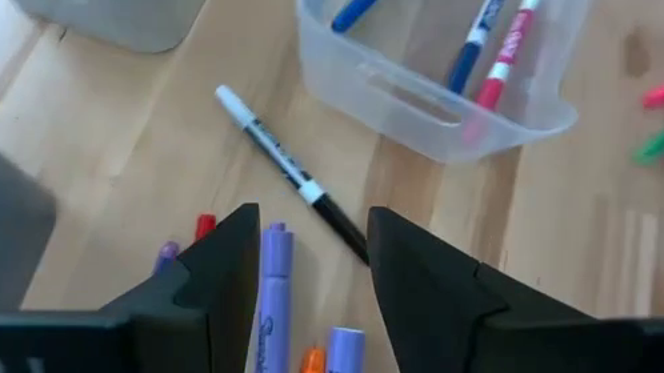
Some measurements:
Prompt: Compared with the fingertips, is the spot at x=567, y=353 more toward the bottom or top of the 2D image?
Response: bottom

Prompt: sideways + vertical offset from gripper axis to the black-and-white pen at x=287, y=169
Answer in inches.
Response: 0.3 to the left, 1.5 down

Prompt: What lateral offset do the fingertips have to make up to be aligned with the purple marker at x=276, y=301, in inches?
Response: 0.5 to the left

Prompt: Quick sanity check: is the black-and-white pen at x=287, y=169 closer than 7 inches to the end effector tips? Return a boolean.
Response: true

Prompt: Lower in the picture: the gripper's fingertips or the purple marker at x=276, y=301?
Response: the purple marker at x=276, y=301

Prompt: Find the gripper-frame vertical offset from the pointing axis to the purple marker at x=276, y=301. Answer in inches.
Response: 3.6 down

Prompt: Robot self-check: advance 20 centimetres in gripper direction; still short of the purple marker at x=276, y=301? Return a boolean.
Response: false

